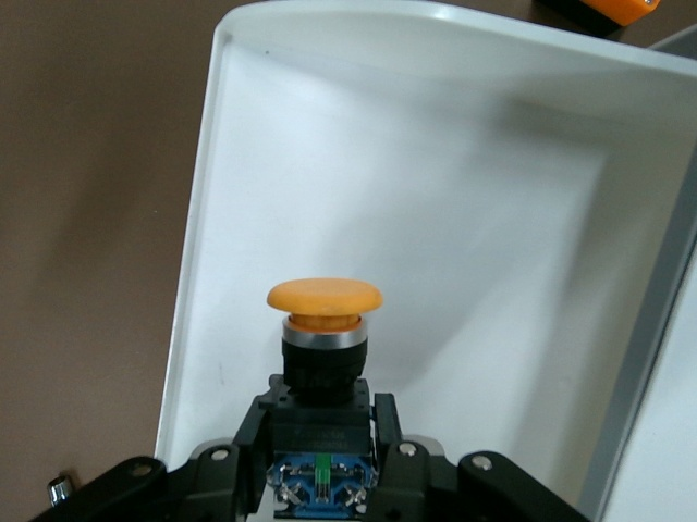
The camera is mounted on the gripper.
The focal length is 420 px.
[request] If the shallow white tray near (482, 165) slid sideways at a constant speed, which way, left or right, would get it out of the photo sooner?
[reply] right
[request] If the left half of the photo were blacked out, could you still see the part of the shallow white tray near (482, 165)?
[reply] yes
